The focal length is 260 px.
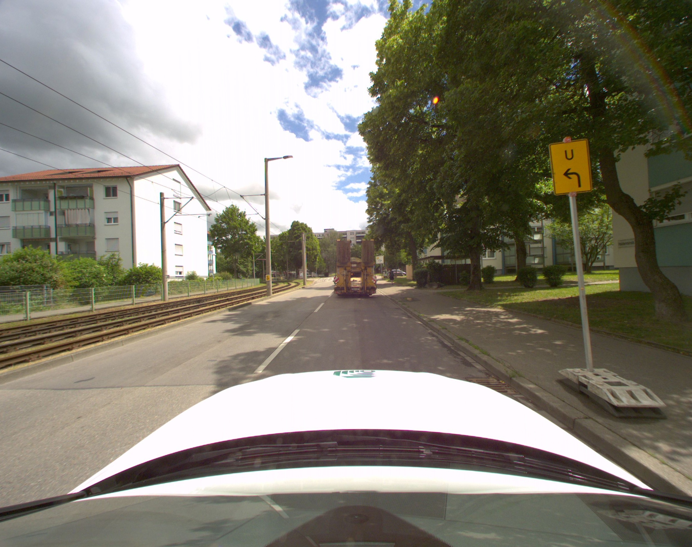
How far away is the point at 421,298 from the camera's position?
524 inches

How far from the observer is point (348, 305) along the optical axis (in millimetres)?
12244

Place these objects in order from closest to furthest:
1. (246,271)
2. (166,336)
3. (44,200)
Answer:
(166,336)
(44,200)
(246,271)

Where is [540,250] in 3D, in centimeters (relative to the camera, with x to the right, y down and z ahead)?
(2355, -263, 3212)

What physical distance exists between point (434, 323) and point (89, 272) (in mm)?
22544

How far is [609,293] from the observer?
9.65 metres

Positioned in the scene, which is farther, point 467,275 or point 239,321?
point 467,275

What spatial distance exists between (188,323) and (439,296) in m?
11.3

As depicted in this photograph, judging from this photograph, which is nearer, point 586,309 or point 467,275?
point 586,309

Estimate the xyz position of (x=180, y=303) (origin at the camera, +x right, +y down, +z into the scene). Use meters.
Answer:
(-11.27, 2.04, 17.13)

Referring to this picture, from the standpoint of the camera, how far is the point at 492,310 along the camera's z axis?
334 inches

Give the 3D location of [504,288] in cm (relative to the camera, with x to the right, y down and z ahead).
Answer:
(865, 91, 1456)

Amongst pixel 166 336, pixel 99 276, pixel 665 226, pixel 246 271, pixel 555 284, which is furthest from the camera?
pixel 246 271

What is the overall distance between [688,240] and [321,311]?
12313mm

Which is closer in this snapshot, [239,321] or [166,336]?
[166,336]

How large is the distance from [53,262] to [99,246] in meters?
15.8

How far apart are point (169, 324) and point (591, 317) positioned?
12171mm

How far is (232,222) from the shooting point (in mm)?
50496

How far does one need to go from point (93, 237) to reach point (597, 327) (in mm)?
39548

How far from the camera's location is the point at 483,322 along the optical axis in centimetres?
693

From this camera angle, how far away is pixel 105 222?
26822 millimetres

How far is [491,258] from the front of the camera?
32.1m

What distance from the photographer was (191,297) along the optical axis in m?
20.9
